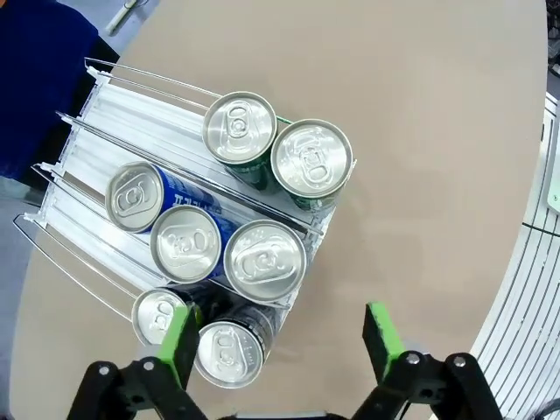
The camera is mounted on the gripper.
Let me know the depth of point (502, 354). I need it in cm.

Approx. 40.9 cm

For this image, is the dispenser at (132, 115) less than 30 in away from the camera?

Yes

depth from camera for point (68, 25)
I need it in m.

Approx. 0.381 m

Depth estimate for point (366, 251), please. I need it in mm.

Approx. 327 mm

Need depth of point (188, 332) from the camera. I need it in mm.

Approx. 127 mm

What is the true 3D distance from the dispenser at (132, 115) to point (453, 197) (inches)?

Approx. 16.0 in

